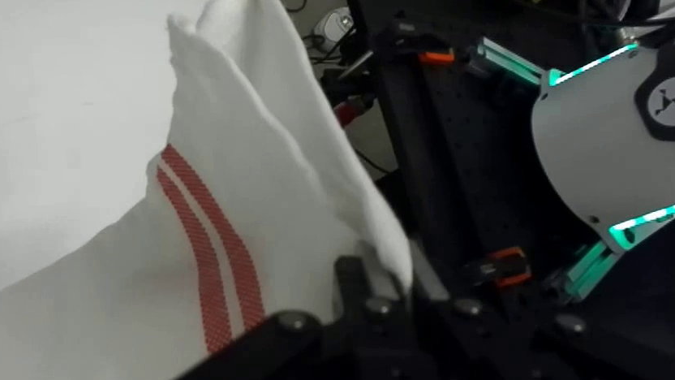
Q1. Given 32cm, is point (619, 244) nearer the camera than that? Return a boolean.
A1. False

Q2. i need the depth for point (652, 116)
Tell me briefly.
A2. I'd say 48cm.

Q3. Range to point (105, 118)? Tell me briefly.
A3. 41cm or so.

